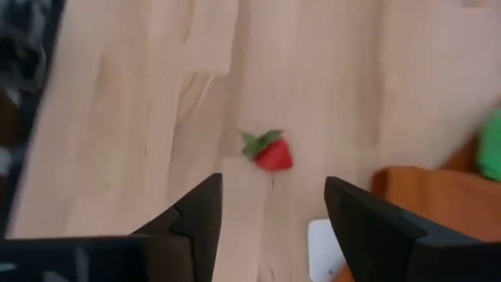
What lateral offset separates the white card located at x=322, y=250 from the gripper's fingertips? Use a full sentence.

The lateral shift required before the jaws line up with the white card located at x=322, y=250 is 51 mm to the right.

How much reach is still needed along the approach axis to get level with the strawberry located at x=272, y=153? Use a full sentence.

Projected onto the approach axis, the distance from the fingertips to the strawberry located at x=272, y=153 comes to 90 mm.

How far must you still advance to be level with the white card located at x=322, y=250? Use a full sentence.

Along the gripper's pointing direction, the white card located at x=322, y=250 lies ahead of the fingertips by 68 mm.

